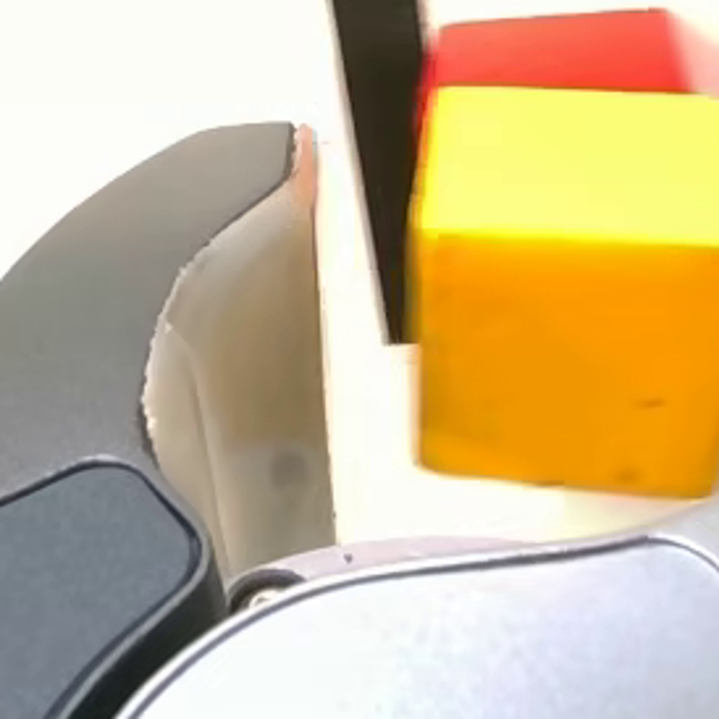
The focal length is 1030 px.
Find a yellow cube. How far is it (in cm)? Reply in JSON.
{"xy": [594, 229], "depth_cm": 11.7}
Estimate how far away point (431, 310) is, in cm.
12.5
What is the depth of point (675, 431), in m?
0.128
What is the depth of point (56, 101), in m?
0.214
